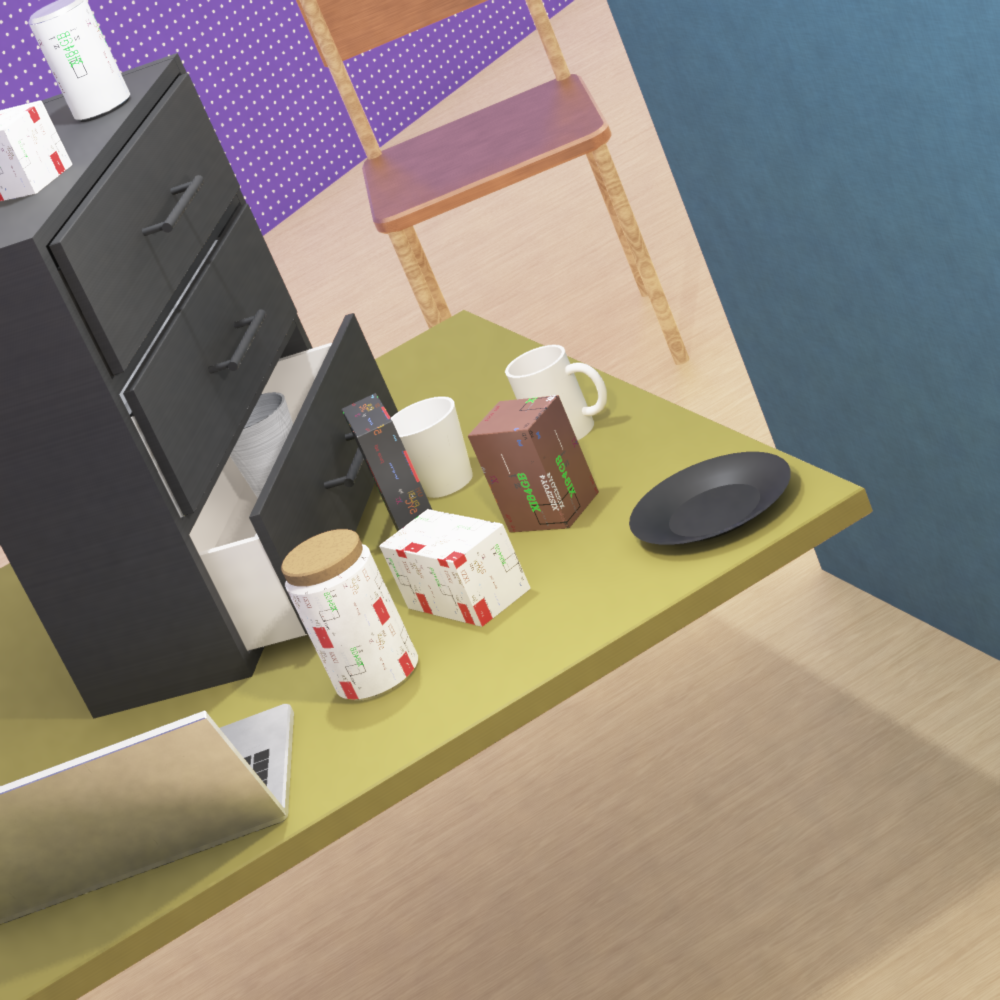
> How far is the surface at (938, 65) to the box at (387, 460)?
71cm
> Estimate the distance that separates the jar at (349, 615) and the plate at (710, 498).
40cm
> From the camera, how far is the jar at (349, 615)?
239cm
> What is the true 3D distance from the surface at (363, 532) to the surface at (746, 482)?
48cm
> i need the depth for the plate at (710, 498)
252cm
